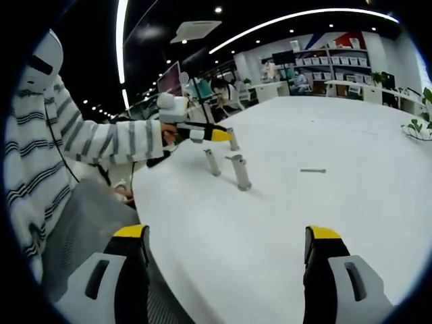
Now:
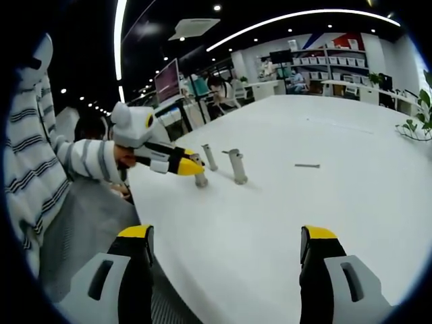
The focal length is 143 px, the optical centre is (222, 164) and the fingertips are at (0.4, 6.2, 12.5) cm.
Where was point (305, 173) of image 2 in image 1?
[309, 178]
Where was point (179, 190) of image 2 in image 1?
[181, 195]
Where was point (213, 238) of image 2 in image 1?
[216, 245]
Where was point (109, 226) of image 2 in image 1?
[109, 230]
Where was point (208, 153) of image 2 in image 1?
[210, 158]
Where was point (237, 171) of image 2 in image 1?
[241, 177]
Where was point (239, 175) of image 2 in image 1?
[242, 181]
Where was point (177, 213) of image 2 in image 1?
[179, 219]
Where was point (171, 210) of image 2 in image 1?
[173, 216]
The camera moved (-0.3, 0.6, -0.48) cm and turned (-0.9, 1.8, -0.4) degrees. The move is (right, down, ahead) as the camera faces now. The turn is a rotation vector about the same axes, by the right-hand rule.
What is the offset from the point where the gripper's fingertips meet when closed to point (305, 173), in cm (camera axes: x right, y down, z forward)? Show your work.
In image 1: (309, 178)
Lens distortion: too large to triangulate
Depth ≈ 23.6 cm
Right of the camera ≈ 15.3 cm
Down from the camera ≈ 1.7 cm
Offset = (right, down, depth) − fingertips = (15.3, 1.7, 23.6) − (0.4, 6.2, 12.5) = (14.9, -4.5, 11.1) cm
Between the fingers? no
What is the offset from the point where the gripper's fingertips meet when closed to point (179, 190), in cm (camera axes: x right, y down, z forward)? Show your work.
In image 1: (181, 195)
Lens distortion: small
With the camera's turn undone = (181, 195) rotated by (0.9, -1.8, 0.4) degrees = (176, 193)
Shift in x = 176 − 179 = -3 px, too small to triangulate
Depth ≈ 30.2 cm
Right of the camera ≈ -9.6 cm
Down from the camera ≈ 5.7 cm
Offset = (right, down, depth) − fingertips = (-9.6, 5.7, 30.2) − (0.4, 6.2, 12.5) = (-10.0, -0.5, 17.7) cm
Between the fingers? no
